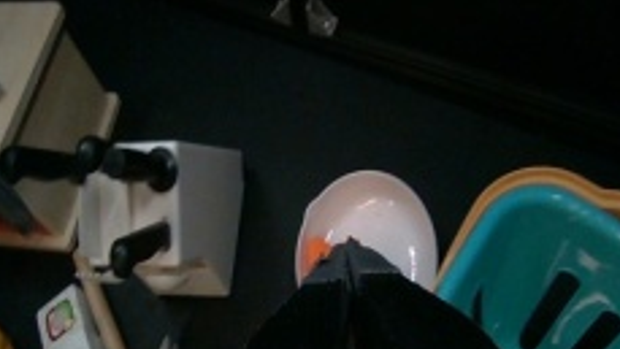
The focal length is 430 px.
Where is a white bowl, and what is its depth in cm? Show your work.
Position in the image: (364, 223)
Edges: (302, 227), (434, 230)
Apparent size = sqrt((434 - 302)^2 + (230 - 227)^2) = 132 px
Physical size ≈ 11.2 cm
Depth = focal length * physical size / apparent size = 430 * 11.2 / 132 = 36.5 cm
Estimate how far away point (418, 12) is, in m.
0.416
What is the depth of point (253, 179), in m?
0.437
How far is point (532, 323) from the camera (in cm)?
32.2
